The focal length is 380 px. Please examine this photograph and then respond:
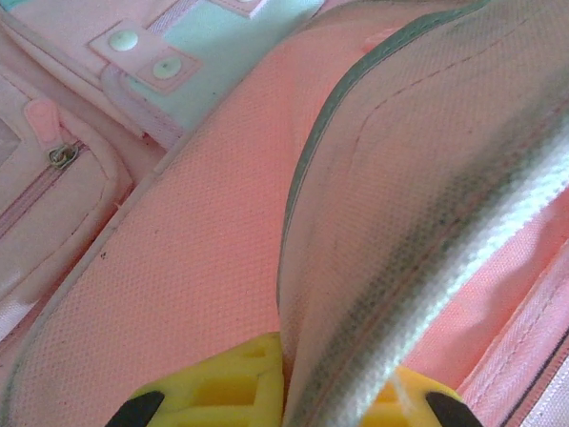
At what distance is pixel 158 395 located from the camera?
0.209 feet

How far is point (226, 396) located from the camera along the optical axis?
73mm

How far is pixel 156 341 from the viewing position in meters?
0.135

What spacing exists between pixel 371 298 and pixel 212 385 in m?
0.036

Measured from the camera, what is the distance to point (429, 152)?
0.062 metres

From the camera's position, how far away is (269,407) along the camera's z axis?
0.060 m

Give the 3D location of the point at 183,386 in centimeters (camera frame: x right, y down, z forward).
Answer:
(-1.8, 3.1, 6.6)

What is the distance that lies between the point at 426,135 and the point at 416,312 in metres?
0.031

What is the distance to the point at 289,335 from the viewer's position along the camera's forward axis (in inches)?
3.01

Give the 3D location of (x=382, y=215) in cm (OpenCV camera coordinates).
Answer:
(1.6, 0.0, 6.1)

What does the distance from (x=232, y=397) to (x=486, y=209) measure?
5.7 centimetres

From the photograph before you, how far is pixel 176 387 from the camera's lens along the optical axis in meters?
0.066

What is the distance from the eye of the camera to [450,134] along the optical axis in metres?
0.061

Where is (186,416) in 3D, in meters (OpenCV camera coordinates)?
(-0.015, 0.032, 0.058)

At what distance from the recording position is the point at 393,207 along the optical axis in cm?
6.0

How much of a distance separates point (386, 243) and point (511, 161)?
2.0 centimetres

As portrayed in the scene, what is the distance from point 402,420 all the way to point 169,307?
10.1cm
